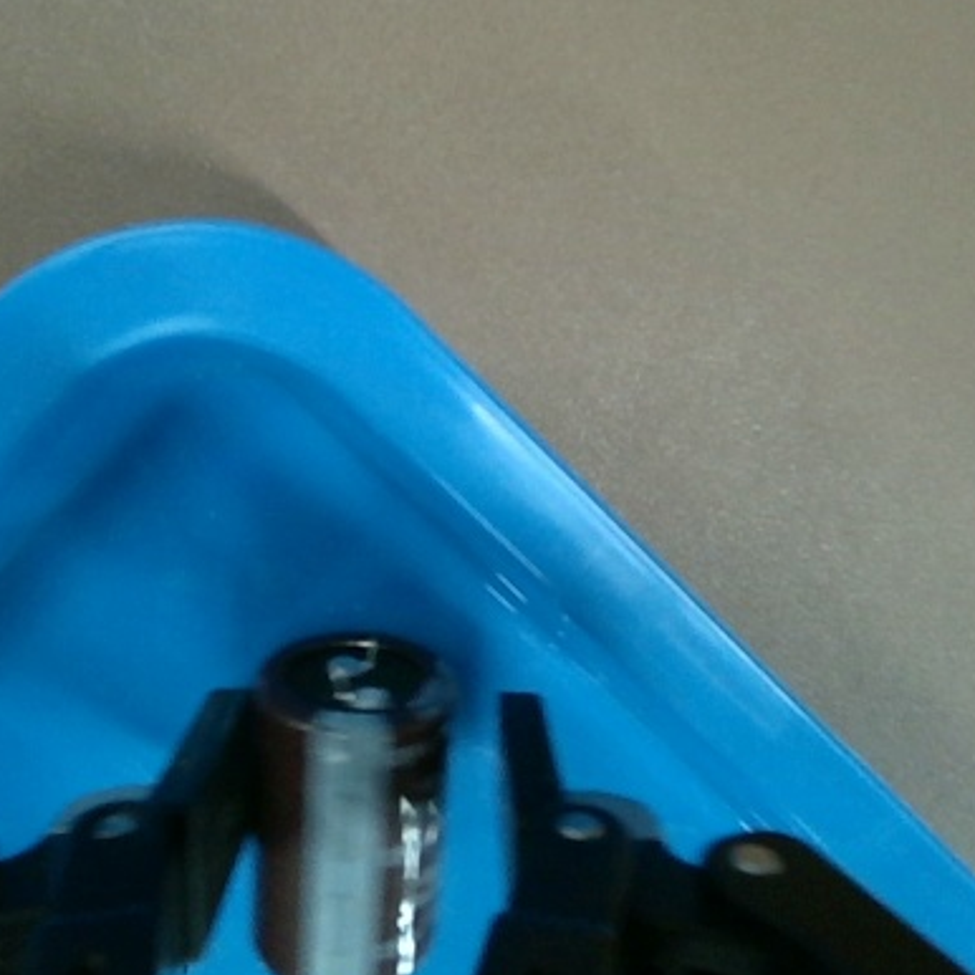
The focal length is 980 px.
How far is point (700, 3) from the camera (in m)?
0.146
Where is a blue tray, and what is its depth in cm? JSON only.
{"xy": [193, 450], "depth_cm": 15.1}
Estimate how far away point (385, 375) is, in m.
0.121
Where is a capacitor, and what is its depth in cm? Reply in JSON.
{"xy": [357, 708], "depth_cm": 13.8}
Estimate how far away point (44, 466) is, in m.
0.140
